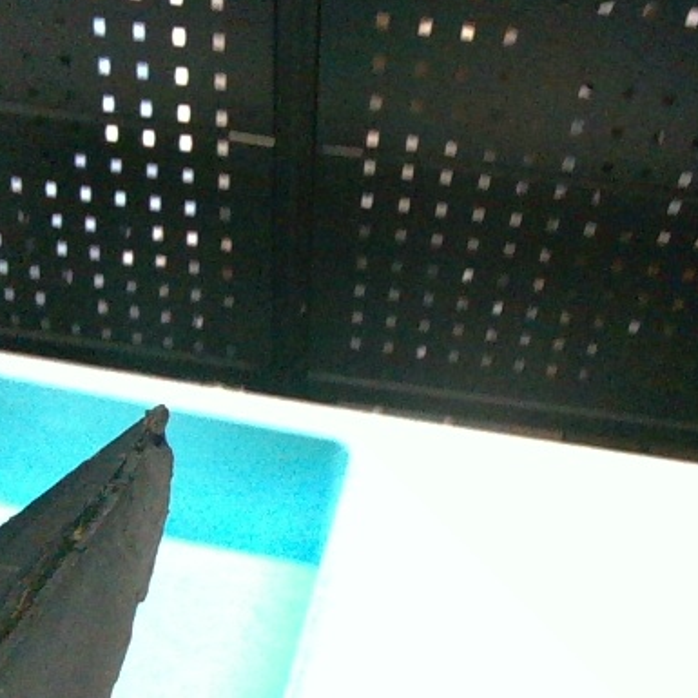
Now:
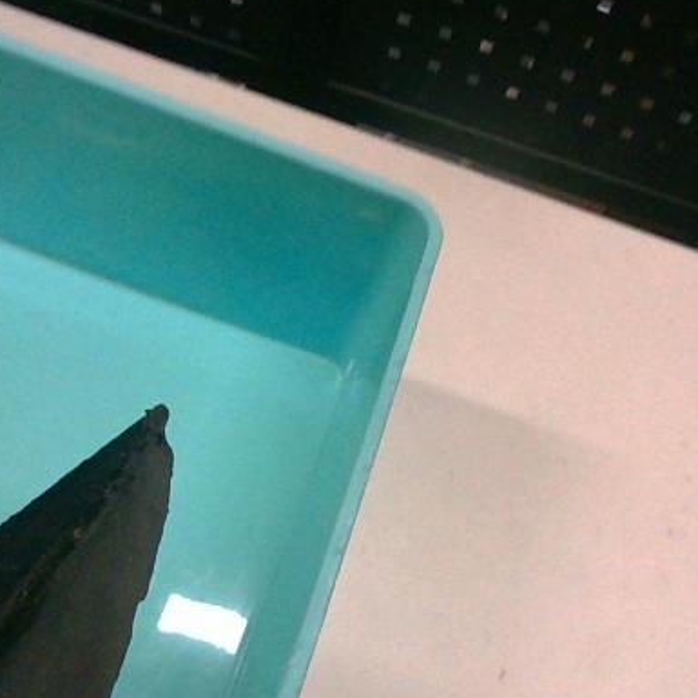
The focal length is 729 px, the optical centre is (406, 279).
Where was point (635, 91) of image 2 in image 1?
[546, 337]
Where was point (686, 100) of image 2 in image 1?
[585, 336]
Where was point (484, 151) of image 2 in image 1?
[445, 405]
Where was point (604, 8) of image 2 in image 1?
[503, 281]
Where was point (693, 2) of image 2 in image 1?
[565, 267]
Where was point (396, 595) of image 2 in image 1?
out of view
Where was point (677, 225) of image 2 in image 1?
[620, 437]
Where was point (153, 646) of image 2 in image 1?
out of view
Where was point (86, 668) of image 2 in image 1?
on the gripper
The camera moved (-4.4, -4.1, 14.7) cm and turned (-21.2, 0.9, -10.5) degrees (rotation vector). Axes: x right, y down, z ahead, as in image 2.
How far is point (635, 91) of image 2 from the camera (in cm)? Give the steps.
In image 1: (546, 337)
Lens distortion: small
With the camera's turn undone = (546, 337) rotated by (21.2, -0.9, 10.5) degrees = (551, 88)
Disparity in x = 551 - 635 = -84 px
Pixels from centre = 551 - 406 = 145 px
Depth = (focal length · move right - pixels from centre · move ahead) / disparity = (729 · (-4.4) - 145 · 14.7) / (-84) = (-3207.6 - 2131.5) / (-84) = -5339.1 / (-84) = 63.6 cm
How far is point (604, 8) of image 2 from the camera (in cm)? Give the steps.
In image 1: (503, 281)
Lens distortion: small
With the camera's turn undone = (503, 281) rotated by (21.2, -0.9, 10.5) degrees = (521, 19)
Disparity in x = 521 - 604 = -83 px
Pixels from centre = 521 - 406 = 115 px
Depth = (focal length · move right - pixels from centre · move ahead) / disparity = (729 · (-4.4) - 115 · 14.7) / (-83) = (-3207.6 - 1690.5) / (-83) = -4898.1 / (-83) = 59.0 cm
